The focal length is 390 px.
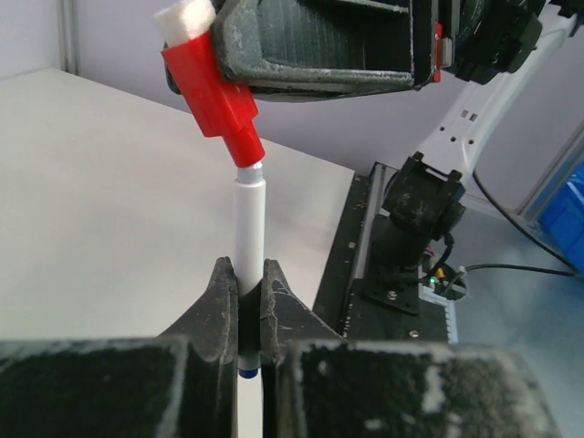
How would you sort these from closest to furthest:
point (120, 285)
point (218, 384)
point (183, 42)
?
point (218, 384) → point (183, 42) → point (120, 285)

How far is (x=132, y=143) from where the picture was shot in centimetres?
64.6

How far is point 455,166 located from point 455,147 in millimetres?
22

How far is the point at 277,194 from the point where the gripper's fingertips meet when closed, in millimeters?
493

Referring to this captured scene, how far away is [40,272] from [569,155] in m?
0.83

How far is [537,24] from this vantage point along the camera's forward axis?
279 mm

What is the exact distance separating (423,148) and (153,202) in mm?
358

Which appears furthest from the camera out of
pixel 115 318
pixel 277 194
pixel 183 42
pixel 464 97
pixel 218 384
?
pixel 277 194

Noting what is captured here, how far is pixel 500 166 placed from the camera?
764 mm

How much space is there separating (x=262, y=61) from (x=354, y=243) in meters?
0.51

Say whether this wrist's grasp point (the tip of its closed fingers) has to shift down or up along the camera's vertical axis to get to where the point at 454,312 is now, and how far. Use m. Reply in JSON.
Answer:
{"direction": "down", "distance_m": 0.100}

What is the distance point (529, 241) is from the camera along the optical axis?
28.84 inches

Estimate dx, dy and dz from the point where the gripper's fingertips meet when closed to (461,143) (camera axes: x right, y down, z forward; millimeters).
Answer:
(203, -103, 308)

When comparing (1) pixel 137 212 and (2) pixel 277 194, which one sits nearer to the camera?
(1) pixel 137 212

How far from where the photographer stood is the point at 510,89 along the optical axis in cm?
44.5

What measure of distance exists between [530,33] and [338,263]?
33.6 centimetres

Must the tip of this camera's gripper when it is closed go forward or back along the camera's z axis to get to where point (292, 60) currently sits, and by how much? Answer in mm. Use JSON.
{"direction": "back", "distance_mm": 44}

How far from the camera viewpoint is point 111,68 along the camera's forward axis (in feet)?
2.81

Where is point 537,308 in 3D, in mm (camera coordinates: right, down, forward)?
(338, 125, 571)

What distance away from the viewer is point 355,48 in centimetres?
12.7

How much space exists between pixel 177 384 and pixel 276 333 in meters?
0.05

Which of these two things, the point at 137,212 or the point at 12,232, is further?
the point at 137,212

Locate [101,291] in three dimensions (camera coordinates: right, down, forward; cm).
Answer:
(-19.9, 7.6, 39.0)

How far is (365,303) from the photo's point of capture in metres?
0.47

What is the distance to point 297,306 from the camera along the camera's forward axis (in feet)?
0.32

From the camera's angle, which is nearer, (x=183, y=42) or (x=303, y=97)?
(x=183, y=42)

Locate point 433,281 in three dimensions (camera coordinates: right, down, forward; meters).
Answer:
(0.189, 0.084, 0.545)
